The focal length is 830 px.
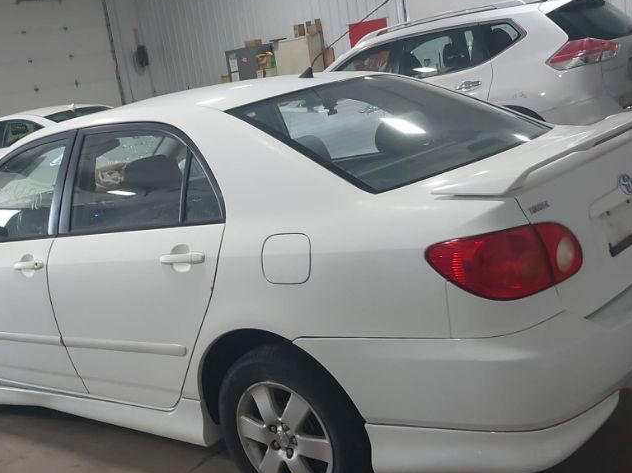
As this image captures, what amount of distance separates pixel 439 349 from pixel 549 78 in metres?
5.30

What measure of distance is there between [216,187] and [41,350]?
128 centimetres

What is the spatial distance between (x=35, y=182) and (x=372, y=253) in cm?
190

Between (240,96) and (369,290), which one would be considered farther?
(240,96)

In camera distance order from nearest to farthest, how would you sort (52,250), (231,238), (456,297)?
(456,297) → (231,238) → (52,250)

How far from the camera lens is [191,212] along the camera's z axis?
115 inches

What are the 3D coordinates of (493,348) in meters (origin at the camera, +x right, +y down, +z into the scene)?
(0.47, 0.30, 2.26)

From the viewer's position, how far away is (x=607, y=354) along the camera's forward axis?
240 centimetres

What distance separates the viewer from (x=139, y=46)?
64.7ft

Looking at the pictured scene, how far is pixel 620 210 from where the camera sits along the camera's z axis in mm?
2674

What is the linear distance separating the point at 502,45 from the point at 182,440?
539 cm

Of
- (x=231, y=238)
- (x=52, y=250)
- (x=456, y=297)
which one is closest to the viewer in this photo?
(x=456, y=297)

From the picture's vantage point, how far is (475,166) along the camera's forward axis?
2.74m

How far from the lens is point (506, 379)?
2.24 meters

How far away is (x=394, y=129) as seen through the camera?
3.09 metres

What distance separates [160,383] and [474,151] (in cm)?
142

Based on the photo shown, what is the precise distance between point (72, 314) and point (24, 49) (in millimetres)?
15502

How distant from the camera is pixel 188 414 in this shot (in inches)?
120

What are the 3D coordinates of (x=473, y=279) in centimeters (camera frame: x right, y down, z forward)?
(42, 12, 226)

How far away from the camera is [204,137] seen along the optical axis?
293cm

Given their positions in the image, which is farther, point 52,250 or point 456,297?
point 52,250

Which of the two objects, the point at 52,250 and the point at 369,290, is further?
the point at 52,250

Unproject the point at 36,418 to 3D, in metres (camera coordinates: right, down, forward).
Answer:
(-1.44, 0.93, 4.13)
